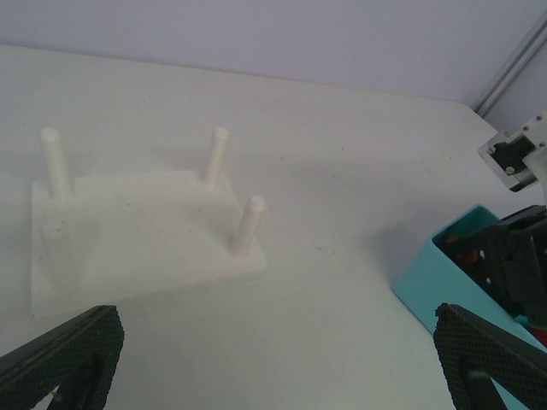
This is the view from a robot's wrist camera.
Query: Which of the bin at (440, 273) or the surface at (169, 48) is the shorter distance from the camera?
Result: bin at (440, 273)
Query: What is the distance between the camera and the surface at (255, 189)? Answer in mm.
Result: 344
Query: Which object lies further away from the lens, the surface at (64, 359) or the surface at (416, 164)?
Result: surface at (416, 164)
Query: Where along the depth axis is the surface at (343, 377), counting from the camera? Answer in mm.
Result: 235
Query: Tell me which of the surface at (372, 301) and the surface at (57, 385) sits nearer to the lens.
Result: surface at (57, 385)
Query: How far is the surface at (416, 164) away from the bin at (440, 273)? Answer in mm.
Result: 262
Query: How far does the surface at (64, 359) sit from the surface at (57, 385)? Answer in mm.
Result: 5
